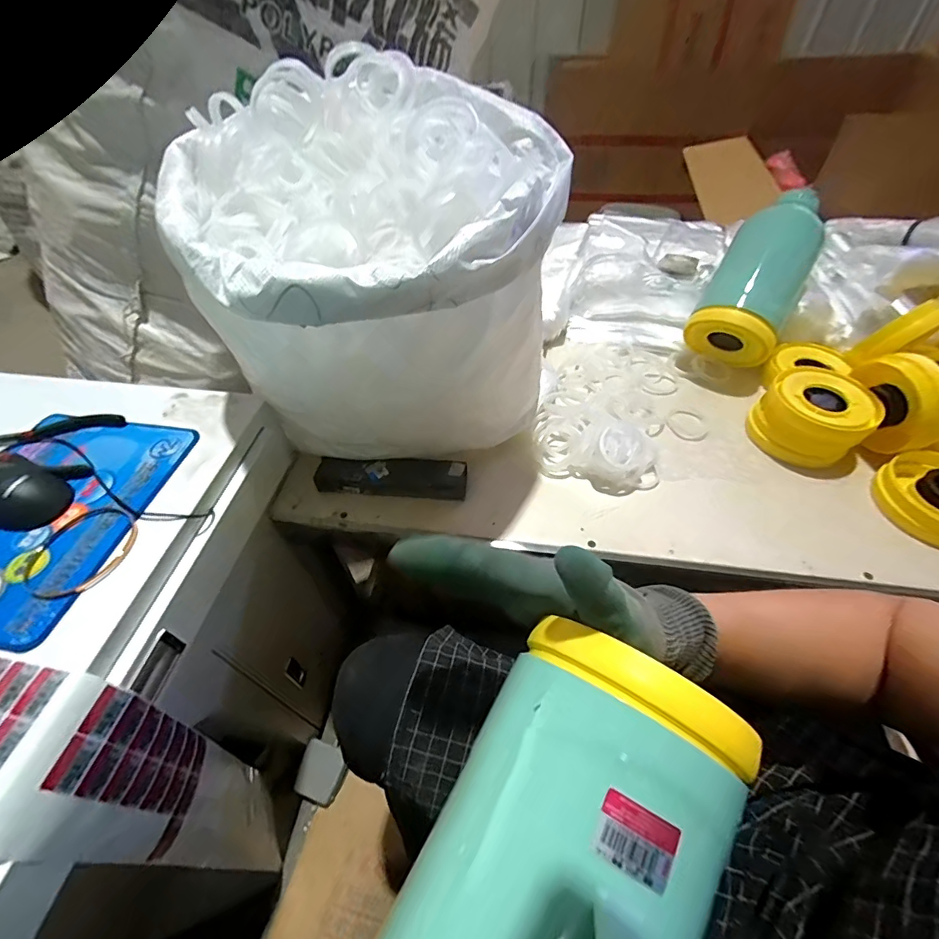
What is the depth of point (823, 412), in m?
0.640
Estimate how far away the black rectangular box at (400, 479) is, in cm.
60.5
